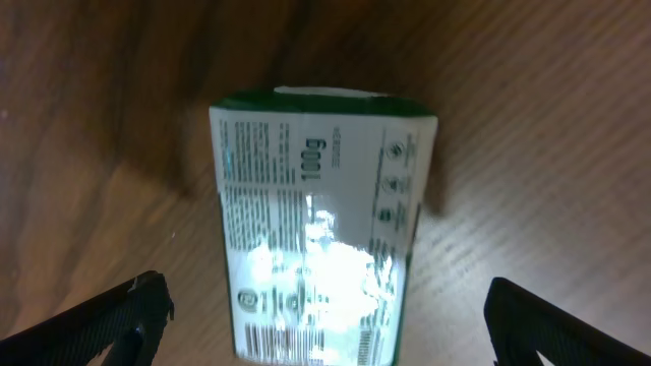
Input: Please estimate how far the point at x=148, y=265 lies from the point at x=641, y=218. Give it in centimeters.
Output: Approx. 18.0 centimeters.
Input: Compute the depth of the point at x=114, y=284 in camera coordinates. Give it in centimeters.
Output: Approx. 13.6 centimeters.
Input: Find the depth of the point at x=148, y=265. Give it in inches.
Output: Approx. 5.2 inches.
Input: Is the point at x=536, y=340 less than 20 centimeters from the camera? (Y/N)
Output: Y.
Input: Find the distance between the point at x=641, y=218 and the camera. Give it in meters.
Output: Approx. 0.110 meters.
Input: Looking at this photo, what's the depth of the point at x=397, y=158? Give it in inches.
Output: Approx. 3.1 inches.
